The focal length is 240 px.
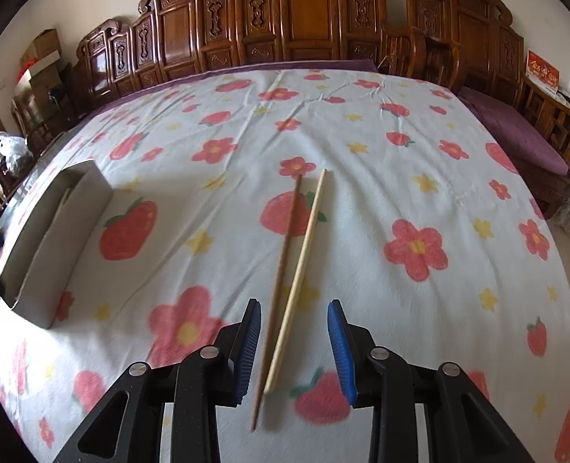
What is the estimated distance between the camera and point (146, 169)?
0.276 meters

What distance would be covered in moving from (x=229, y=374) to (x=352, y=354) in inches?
1.64

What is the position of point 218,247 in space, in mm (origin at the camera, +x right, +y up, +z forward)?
(-53, -12, 187)

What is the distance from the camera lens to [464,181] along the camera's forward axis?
21.0 centimetres

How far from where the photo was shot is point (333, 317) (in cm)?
10.4

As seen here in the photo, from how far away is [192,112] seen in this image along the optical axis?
14.54 inches

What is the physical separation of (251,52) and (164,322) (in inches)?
48.57

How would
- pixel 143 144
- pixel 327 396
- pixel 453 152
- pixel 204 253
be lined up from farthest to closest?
pixel 143 144 > pixel 453 152 > pixel 204 253 > pixel 327 396

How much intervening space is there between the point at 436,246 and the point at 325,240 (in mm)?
91

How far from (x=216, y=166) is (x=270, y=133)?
0.082m

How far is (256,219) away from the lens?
200 millimetres

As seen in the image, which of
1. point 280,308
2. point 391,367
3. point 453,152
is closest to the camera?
point 391,367

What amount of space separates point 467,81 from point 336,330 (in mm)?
1329

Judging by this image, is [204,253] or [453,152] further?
[453,152]

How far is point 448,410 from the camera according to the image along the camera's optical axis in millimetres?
41

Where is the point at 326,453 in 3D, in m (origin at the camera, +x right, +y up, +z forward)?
(0.022, -0.125, 0.092)

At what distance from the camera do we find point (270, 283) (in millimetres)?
164

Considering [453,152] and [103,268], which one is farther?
[453,152]

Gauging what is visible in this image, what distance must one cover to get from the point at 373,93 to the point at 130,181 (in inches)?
16.08

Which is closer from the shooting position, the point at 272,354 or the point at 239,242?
the point at 272,354

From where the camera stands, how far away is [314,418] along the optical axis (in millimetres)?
108

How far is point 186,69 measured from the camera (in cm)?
102.6

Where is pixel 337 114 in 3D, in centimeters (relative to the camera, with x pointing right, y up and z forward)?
(7.1, 16.4, 30.6)
